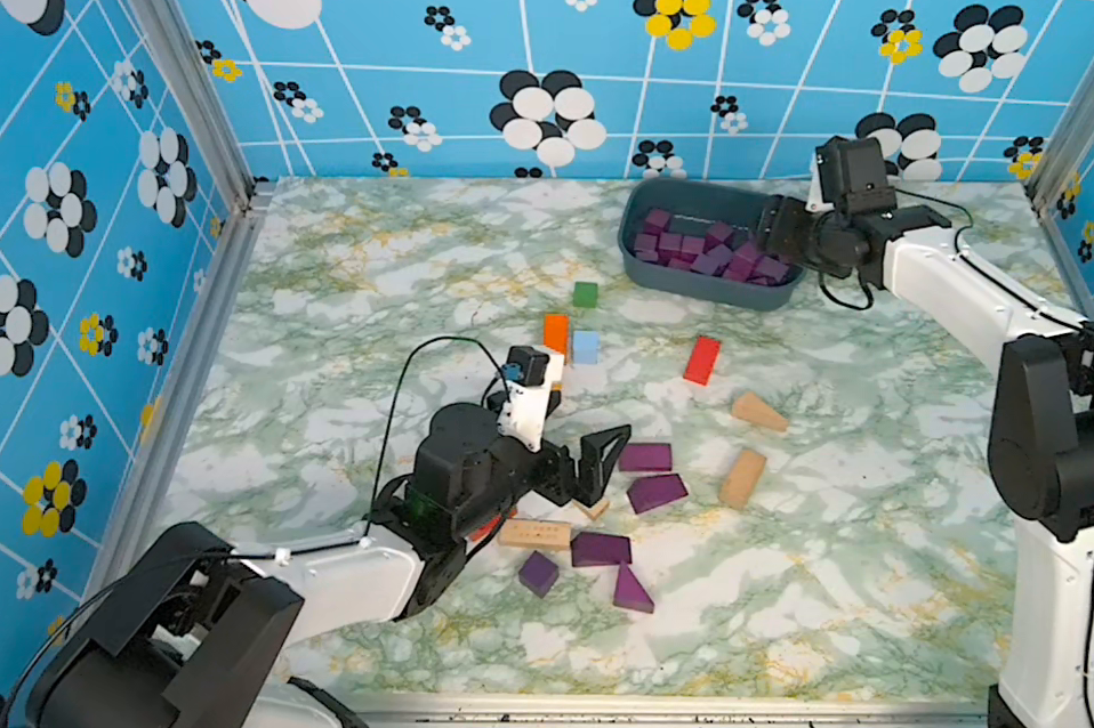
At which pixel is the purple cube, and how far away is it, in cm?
(539, 574), 86.3 cm
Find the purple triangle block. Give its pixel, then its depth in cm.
(630, 592), 84.5 cm
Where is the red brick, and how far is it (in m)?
(704, 350), 1.058 m
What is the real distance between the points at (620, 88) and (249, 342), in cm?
59.1
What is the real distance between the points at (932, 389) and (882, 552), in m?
0.226
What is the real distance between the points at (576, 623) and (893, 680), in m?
0.313
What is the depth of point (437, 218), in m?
1.193
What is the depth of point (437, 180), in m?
1.233
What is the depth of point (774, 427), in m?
0.981
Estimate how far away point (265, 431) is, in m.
0.984
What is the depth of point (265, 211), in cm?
121.1
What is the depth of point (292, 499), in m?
0.937
